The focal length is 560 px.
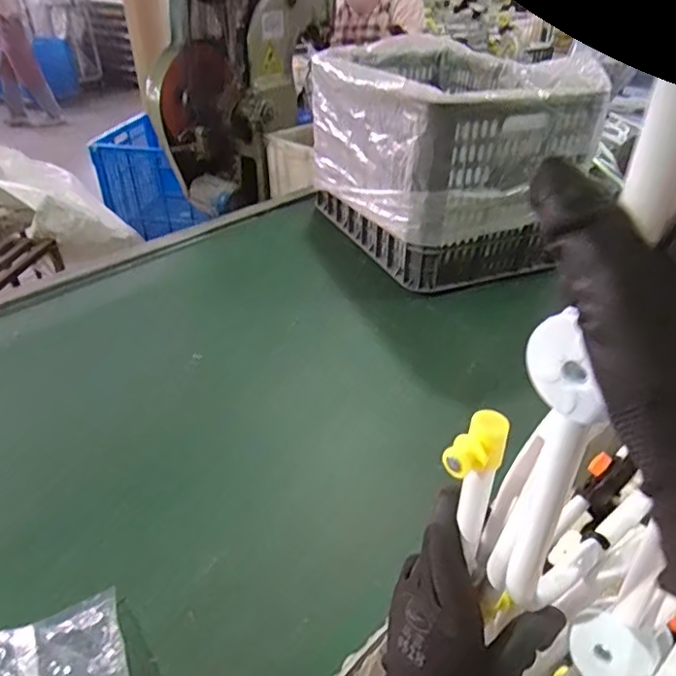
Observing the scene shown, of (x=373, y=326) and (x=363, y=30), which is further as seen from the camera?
(x=363, y=30)

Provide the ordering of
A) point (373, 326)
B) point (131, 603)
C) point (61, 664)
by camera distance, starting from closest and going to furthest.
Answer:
point (61, 664)
point (131, 603)
point (373, 326)

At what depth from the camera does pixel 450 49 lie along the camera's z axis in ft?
5.009

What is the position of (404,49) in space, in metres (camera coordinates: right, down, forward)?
(0.179, -0.779, 1.505)

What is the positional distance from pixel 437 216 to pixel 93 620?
0.862 metres

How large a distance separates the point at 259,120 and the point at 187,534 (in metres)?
1.610

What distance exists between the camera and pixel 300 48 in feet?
7.059

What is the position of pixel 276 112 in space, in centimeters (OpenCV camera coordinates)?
(-22.0, -80.5, 198.9)

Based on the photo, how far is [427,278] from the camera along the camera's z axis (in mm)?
1178

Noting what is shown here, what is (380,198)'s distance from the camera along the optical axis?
1.193m

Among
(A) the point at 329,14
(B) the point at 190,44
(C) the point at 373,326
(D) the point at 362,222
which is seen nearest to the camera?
(C) the point at 373,326

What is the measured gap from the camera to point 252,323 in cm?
110.4

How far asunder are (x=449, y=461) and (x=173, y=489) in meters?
0.604

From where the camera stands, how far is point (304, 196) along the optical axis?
161.6cm

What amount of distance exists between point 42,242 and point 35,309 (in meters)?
0.879

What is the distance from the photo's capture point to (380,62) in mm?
1481

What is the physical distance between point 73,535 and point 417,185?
81.5 centimetres

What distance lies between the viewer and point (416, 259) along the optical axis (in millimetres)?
1169

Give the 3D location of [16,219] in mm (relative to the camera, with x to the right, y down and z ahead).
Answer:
(-1058, -391, 1833)

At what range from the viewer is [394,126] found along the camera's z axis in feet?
3.528

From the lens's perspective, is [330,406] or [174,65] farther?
[174,65]

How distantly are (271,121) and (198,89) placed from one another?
270mm
